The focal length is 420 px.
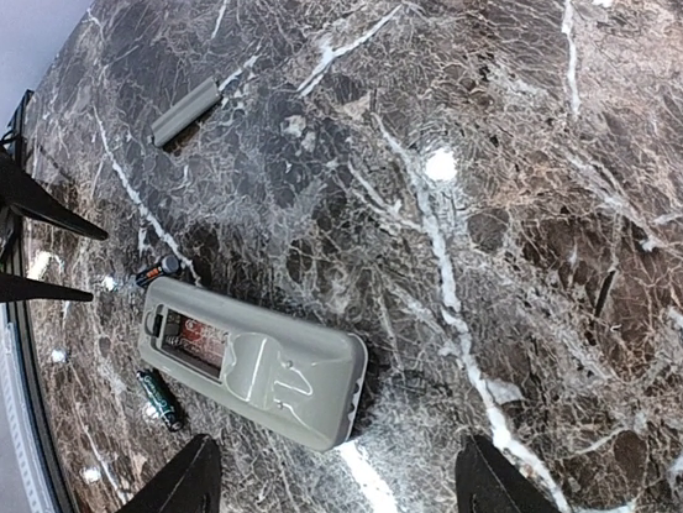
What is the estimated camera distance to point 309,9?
0.220m

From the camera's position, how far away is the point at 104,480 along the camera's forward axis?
245 millimetres

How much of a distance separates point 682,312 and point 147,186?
0.299m

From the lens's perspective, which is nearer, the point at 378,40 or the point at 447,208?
the point at 447,208

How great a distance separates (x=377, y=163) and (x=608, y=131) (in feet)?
0.318

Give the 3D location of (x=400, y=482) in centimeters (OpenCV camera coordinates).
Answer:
(2.3, 8.9, 14.9)

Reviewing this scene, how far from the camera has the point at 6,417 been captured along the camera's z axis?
0.353 metres

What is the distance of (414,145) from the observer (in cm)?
17.2

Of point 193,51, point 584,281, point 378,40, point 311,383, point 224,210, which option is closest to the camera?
point 584,281

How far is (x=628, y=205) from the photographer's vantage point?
0.412 ft

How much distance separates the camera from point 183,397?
21.4cm

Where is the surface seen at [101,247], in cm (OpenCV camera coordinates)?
(-18.1, -0.5, 28.5)

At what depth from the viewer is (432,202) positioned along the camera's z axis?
164 mm

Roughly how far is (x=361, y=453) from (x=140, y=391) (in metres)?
0.152

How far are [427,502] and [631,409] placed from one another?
0.082m

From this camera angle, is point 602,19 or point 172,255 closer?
point 602,19

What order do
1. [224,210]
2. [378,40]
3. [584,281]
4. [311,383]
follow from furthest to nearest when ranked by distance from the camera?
[224,210] > [378,40] > [311,383] > [584,281]

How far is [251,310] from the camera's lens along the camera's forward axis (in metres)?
0.175

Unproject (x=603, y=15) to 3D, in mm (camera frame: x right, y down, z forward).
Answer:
(112, -101, 136)

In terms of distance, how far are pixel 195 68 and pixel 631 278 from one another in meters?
0.284

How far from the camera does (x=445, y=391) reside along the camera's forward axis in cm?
14.8

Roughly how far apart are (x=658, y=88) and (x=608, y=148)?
0.117ft

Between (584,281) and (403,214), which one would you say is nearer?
(584,281)
